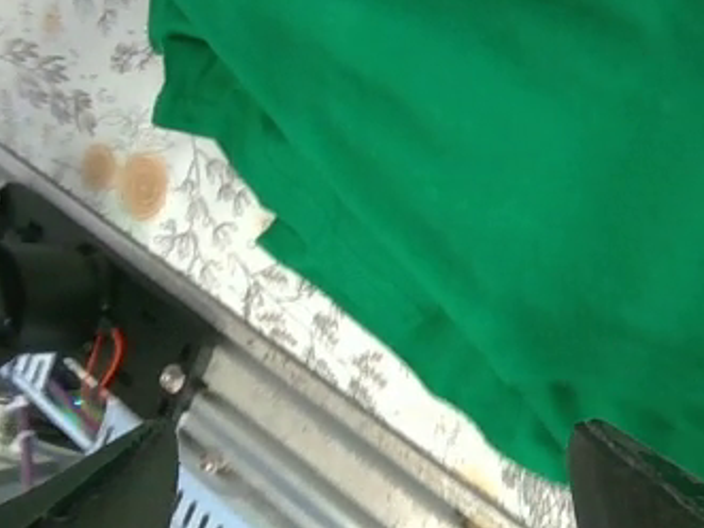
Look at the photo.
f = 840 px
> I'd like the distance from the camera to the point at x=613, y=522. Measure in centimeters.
12.3 centimeters or so.
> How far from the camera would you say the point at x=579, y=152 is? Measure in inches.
Approximately 11.9 inches.
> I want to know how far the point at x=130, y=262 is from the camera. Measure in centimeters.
About 49.0 centimeters from the camera.
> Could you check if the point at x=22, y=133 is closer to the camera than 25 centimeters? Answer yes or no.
no
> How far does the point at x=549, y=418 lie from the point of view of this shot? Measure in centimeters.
31.9 centimeters or so.
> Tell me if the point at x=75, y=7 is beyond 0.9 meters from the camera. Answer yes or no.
no
